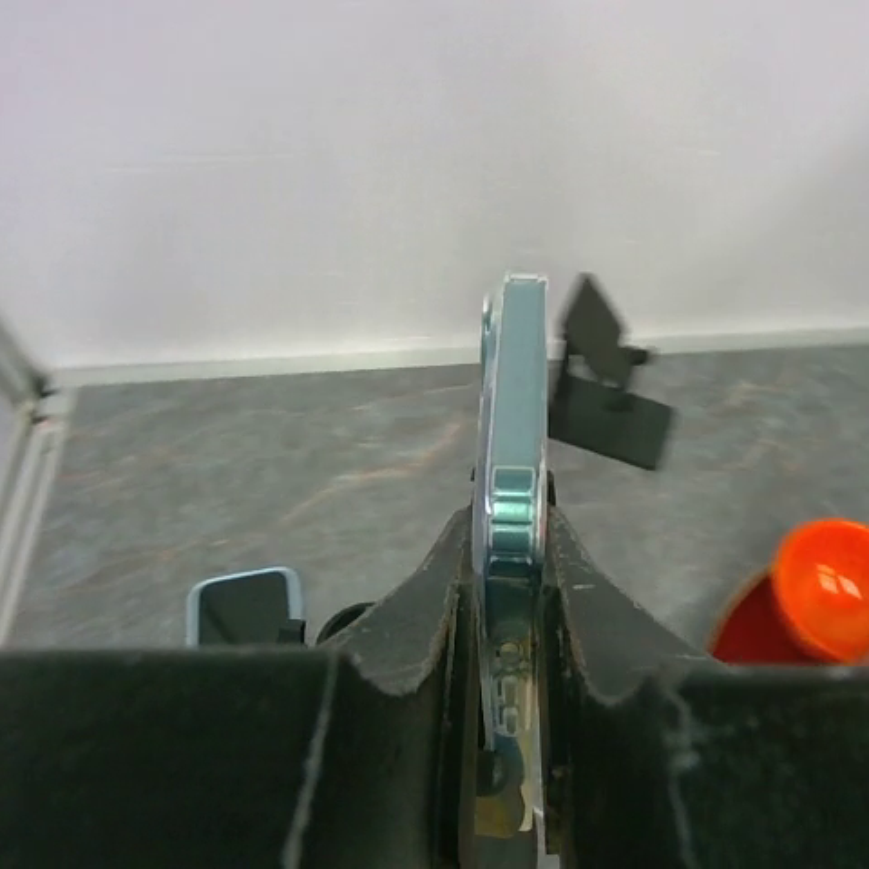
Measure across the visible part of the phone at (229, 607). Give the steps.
Physical size: about 8.2 cm
Edges: (187, 610), (301, 604)
Size in the image = sqrt((301 - 187)^2 + (610 - 604)^2) = 114 px
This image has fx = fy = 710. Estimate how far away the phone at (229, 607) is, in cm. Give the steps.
Distance = focal length * physical size / size in the image = 710 * 8.2 / 114 = 51.1 cm
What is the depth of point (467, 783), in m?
0.10
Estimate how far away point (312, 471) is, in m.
0.60
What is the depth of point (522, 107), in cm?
51.5
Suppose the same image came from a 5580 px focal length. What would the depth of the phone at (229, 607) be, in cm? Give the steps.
Distance = focal length * physical size / size in the image = 5580 * 8.2 / 114 = 401.4 cm
